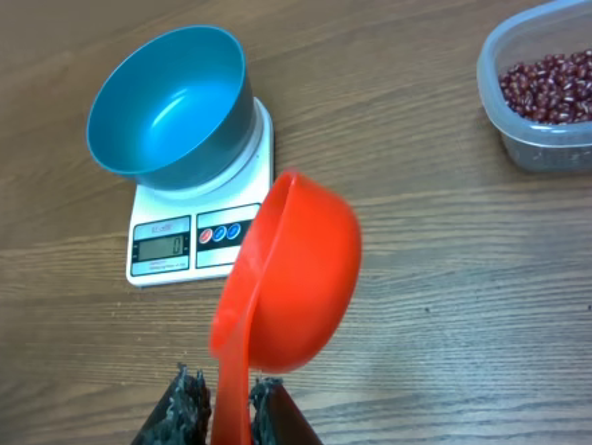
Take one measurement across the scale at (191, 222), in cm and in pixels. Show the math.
Physical span ≈ 18.0 cm
Opposite edges: (126, 271), (273, 162)
Apparent span = √((273 - 126)² + (271 - 162)²) = 183 px
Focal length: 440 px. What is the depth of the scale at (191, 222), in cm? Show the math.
Distance = focal length × physical span / apparent span = 440 × 18.0 / 183 = 43.3 cm
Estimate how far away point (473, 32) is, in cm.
41.4
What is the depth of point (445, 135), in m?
0.380
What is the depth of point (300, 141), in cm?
44.1
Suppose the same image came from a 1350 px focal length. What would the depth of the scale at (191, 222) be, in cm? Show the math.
Distance = focal length × physical span / apparent span = 1350 × 18.0 / 183 = 132.8 cm
